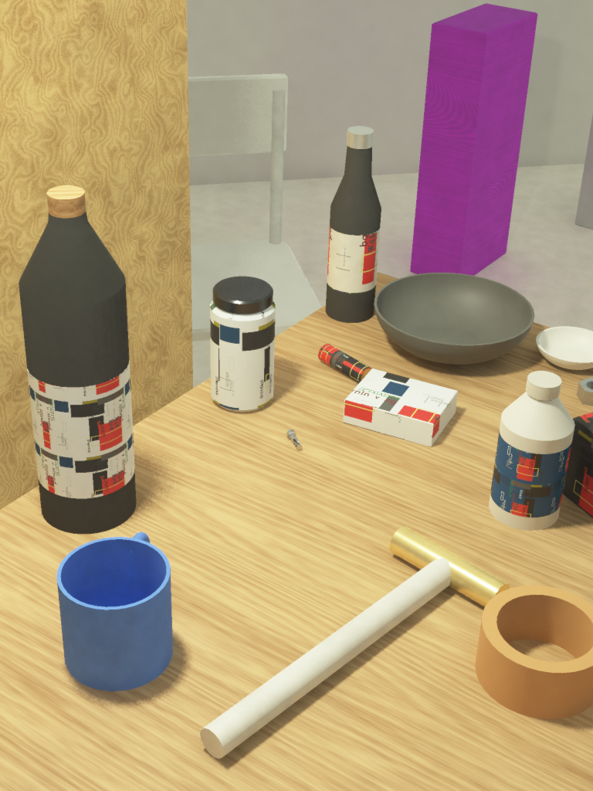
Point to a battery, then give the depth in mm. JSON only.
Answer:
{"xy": [343, 362], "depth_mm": 1328}

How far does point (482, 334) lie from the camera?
56.00 inches

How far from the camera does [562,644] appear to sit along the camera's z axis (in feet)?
3.18

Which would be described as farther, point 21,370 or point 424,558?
point 21,370

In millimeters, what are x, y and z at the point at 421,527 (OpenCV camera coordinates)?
(115, 123, 1103)

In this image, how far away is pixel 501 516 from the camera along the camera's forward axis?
43.74 inches

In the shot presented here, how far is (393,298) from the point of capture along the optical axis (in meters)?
1.43

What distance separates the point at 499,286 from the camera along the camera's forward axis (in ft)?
4.71

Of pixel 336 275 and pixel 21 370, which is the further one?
pixel 21 370

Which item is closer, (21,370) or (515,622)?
(515,622)

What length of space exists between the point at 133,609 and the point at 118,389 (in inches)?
8.70

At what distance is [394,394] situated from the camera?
1251 mm

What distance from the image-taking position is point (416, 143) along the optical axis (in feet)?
14.53

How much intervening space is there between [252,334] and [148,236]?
52.5cm

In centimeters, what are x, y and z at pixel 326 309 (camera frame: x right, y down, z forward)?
(3.7, -10.6, 146.5)

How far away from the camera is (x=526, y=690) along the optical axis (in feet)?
2.94

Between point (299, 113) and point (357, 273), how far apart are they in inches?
117.33

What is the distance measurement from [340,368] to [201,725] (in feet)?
1.76
